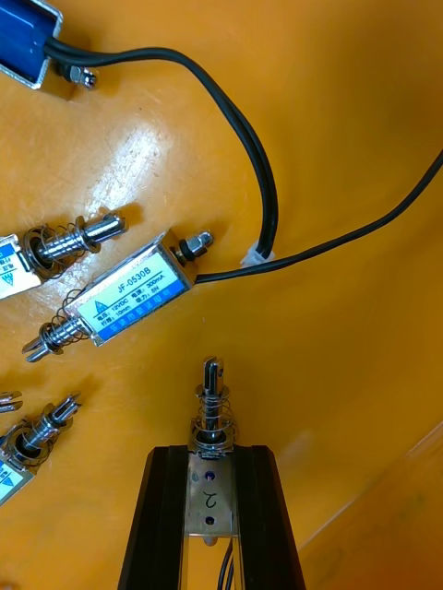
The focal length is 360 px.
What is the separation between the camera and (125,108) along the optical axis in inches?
3.41

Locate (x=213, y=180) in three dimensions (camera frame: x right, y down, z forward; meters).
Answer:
(0.000, -0.026, 0.090)

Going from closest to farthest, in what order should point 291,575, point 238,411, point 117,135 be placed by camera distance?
point 291,575, point 117,135, point 238,411

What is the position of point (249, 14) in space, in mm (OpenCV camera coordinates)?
(8, -60, 79)

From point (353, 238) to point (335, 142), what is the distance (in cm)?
2.4

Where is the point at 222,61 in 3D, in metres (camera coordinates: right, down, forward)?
(0.002, -0.051, 0.082)

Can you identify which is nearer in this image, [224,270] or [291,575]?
[291,575]

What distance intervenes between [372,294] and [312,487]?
6.6 centimetres

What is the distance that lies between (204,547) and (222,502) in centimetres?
4.5

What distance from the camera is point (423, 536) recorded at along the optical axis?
0.307 ft

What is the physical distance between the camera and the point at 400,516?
0.101 meters

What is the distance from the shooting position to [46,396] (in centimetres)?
11.3

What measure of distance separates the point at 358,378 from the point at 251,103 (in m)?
0.079

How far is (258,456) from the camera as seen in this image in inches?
3.73

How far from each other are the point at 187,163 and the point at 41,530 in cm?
13.8

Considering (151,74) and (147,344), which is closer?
(151,74)

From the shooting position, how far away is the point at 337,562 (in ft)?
0.362

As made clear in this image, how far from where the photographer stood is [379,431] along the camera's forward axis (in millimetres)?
107

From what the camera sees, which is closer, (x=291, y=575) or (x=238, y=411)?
(x=291, y=575)

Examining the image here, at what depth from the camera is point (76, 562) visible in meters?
0.133

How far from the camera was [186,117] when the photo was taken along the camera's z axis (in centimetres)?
8.6

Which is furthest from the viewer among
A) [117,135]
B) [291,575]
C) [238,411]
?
[238,411]

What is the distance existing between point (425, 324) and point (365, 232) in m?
0.035
